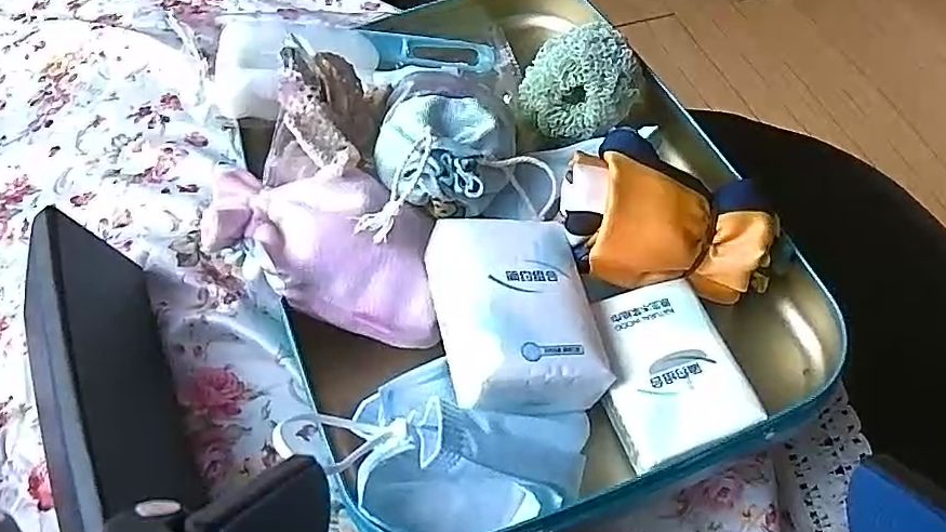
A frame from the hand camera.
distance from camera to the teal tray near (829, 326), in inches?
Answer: 12.4 in
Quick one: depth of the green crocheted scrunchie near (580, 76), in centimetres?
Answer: 36.7 cm
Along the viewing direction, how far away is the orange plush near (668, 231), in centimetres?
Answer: 30.3 cm
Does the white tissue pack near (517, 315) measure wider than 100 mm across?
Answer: no
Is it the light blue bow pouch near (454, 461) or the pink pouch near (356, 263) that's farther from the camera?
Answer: the pink pouch
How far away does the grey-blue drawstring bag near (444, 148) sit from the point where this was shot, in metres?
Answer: 0.297 m
